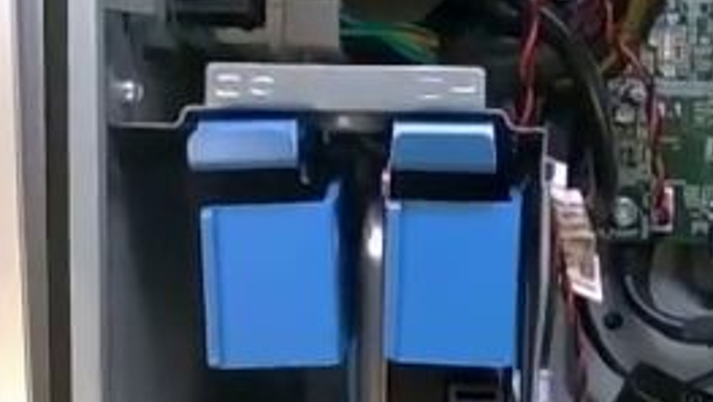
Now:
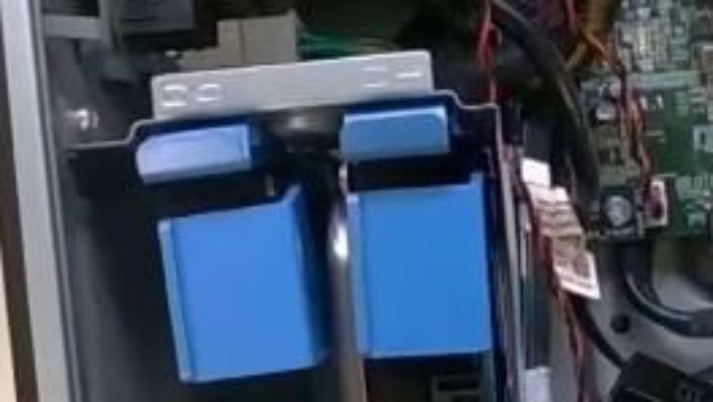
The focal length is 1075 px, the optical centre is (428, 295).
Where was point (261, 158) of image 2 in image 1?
[303, 151]
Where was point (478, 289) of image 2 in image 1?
[507, 305]
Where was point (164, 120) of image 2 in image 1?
[215, 108]
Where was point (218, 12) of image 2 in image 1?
out of view
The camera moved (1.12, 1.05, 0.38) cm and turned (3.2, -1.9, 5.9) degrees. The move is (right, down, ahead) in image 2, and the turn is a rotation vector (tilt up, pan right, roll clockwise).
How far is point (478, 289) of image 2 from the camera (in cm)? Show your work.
In image 1: (507, 305)
Lens distortion: small
Corrected for the turn = (507, 305) rotated by (-3.2, 1.9, -5.9) degrees = (547, 355)
Parallax in x = 547 − 478 = 69 px
Pixels from centre = 547 − 428 = 119 px
Depth = (focal length × move right − pixels from centre × move ahead) / parallax = (1075 × 1.12 − 119 × 0.38) / 69 = (1204 − 45.22) / 69 = 1158.78 / 69 = 16.8 cm
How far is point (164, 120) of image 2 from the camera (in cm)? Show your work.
In image 1: (215, 108)
Lens distortion: small
Corrected for the turn = (215, 108) rotated by (-3.2, 1.9, -5.9) degrees = (238, 191)
Parallax in x = 238 − 164 = 74 px
Pixels from centre = 238 − 428 = -190 px
Depth = (focal length × move right − pixels from centre × move ahead) / parallax = (1075 × 1.12 − (-190) × 0.38) / 74 = (1204 − (-72.2)) / 74 = 1276.2 / 74 = 17.2 cm
